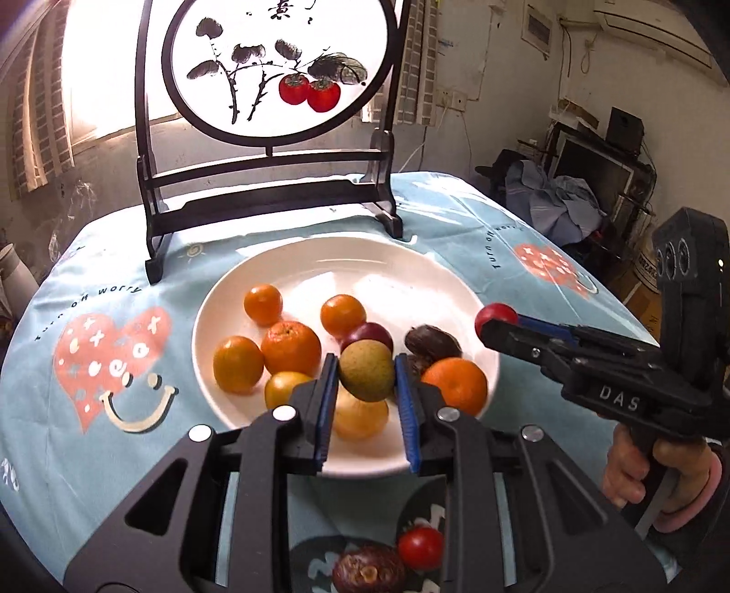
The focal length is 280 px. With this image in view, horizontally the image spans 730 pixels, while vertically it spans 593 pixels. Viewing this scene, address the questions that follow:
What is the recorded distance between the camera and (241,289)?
25.4cm

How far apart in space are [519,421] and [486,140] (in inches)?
52.85

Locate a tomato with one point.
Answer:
(420, 546)

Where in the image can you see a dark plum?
[372, 334]

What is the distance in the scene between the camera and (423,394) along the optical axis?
92mm

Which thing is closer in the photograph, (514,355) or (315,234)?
(514,355)

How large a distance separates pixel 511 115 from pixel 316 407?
5.068 feet

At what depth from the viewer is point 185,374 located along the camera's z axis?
0.19 meters

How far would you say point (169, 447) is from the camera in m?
0.14

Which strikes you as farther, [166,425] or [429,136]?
[429,136]

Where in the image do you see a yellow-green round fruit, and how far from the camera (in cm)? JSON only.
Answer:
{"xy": [367, 371], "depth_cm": 11.2}

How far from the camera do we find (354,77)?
11.04 inches

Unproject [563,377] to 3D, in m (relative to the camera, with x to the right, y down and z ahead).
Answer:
(0.089, 0.040, 0.098)

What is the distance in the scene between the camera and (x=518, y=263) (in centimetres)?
36.4

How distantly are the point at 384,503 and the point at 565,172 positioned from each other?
5.263ft

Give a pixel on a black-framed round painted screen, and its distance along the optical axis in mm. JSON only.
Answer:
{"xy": [273, 69], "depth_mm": 252}

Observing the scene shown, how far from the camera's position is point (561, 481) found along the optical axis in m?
0.04

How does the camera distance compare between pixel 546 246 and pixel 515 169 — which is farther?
pixel 515 169

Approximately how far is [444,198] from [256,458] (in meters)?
0.54

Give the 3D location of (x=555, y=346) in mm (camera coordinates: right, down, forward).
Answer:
(96, 29, 116)

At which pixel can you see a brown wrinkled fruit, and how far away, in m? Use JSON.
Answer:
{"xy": [431, 342], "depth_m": 0.207}

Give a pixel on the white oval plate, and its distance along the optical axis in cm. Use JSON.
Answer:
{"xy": [438, 274], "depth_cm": 29.5}

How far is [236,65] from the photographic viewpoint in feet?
0.77
